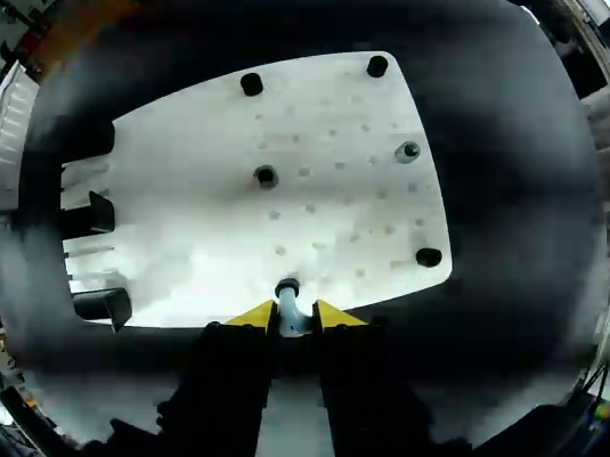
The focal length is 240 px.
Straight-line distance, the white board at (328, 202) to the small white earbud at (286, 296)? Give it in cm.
About 5.5 centimeters

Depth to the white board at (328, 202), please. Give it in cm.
About 13.0 centimeters

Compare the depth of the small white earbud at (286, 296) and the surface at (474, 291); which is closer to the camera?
The small white earbud at (286, 296)

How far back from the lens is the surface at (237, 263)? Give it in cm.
About 13.1 centimeters

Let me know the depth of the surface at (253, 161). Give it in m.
About 0.131 meters

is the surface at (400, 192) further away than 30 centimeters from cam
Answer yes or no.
No

